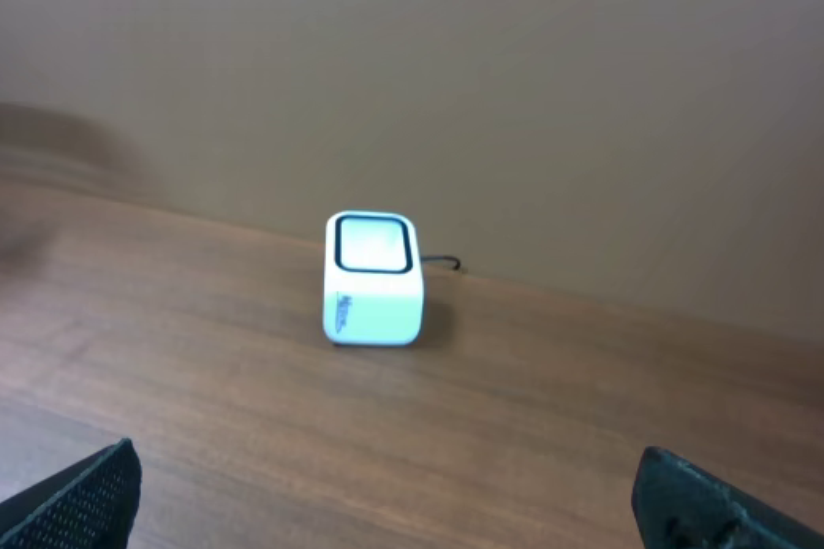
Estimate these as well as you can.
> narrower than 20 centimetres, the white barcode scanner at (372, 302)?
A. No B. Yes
B
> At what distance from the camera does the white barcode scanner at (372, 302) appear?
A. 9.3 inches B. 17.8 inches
B
